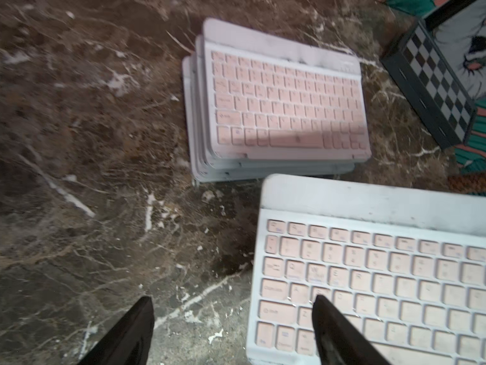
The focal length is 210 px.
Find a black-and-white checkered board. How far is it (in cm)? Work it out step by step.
Pixel: (430, 87)
Edges: (400, 37), (468, 137)
Span in the image = √((468 - 400)² + (137 - 37)²) = 121 px
Real span ≈ 25.6 cm
Distance from the camera = focal length × real span / span in the image = 210 × 25.6 / 121 = 44.4 cm
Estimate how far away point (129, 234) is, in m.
0.234
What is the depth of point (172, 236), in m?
0.249
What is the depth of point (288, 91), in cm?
28.2
